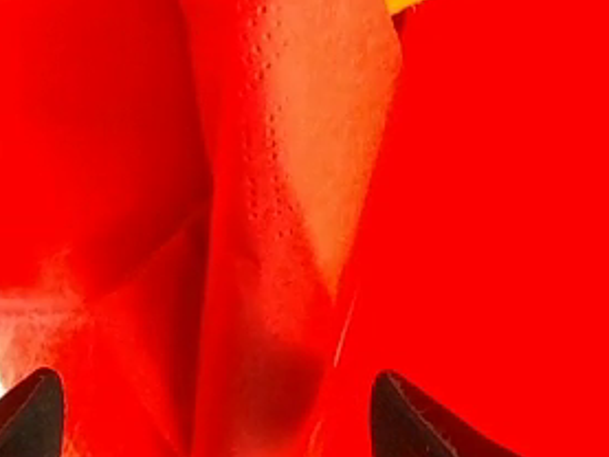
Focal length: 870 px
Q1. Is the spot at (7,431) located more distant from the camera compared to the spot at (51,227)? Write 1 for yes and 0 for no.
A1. 0

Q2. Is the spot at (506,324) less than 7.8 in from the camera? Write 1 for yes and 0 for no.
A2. 1

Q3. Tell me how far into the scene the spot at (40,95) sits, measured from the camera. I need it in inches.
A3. 5.9

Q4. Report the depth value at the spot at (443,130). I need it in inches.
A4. 6.4

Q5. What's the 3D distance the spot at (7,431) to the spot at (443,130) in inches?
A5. 3.7

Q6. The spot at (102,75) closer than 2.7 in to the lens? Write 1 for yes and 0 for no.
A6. 0

